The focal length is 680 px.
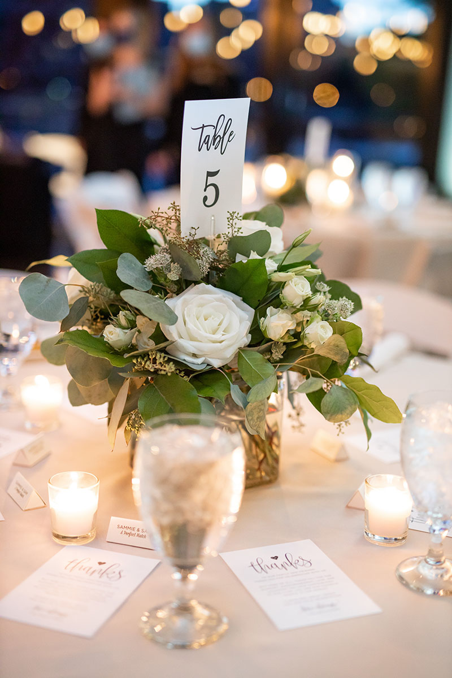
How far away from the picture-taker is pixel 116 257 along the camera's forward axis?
963 mm

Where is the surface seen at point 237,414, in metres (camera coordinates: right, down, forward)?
(0.02, 0.11, 0.98)

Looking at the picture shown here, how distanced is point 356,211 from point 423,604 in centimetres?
369

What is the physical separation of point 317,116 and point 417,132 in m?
0.98

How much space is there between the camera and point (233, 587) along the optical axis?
769mm

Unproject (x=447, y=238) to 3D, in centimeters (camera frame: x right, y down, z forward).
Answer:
(120, -54, 369)

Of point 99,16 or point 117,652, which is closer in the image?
point 117,652

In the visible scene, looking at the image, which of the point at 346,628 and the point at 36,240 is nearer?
the point at 346,628

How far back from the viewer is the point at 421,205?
15.4 ft

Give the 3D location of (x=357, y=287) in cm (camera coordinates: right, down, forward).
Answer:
(33, -13, 170)

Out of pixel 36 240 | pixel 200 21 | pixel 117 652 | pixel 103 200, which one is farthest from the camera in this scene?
pixel 200 21

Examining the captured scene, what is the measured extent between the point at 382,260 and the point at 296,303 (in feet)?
8.74

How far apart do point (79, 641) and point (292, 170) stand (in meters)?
3.76

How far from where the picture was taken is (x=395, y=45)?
254 inches

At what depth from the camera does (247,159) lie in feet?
23.2

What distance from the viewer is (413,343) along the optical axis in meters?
2.14

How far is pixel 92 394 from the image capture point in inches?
37.6

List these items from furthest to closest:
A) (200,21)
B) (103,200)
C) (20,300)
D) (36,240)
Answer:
(200,21) > (36,240) > (103,200) > (20,300)

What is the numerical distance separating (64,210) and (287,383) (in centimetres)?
394

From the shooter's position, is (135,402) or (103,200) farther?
(103,200)

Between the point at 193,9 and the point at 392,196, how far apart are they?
3.70m

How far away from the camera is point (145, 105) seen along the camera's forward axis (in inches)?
276

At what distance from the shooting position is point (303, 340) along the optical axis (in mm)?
895
